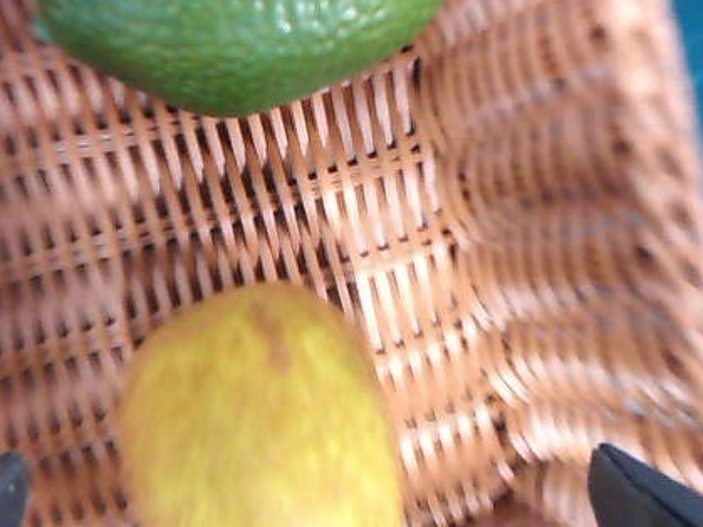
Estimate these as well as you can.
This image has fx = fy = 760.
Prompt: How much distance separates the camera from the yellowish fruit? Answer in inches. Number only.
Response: 5.6

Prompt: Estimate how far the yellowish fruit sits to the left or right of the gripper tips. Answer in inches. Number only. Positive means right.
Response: -0.4

